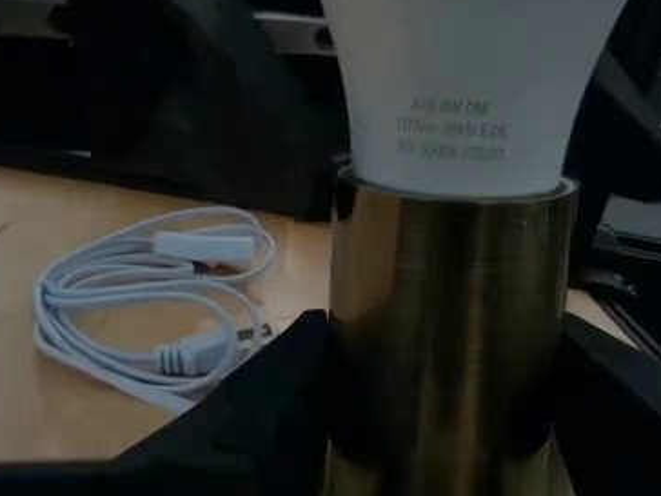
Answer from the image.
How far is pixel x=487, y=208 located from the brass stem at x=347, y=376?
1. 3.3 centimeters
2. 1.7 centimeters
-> 1
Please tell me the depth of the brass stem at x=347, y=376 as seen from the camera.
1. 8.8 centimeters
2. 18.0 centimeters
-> 1
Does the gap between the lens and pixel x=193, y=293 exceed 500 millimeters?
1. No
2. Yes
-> 1
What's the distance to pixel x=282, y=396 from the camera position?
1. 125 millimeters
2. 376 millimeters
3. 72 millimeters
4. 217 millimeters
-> 3
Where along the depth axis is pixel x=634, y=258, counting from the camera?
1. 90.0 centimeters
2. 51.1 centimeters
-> 2
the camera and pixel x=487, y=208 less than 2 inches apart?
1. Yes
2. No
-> 2
